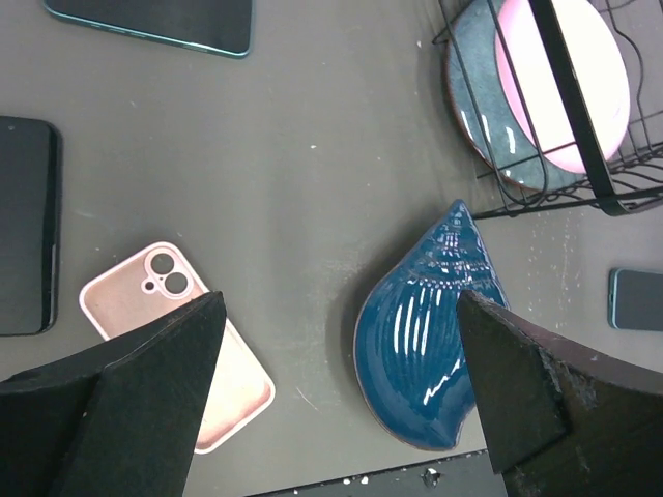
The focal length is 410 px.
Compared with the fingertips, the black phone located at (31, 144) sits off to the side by 8 inches to the left.
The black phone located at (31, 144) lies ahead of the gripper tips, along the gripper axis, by 6 inches.
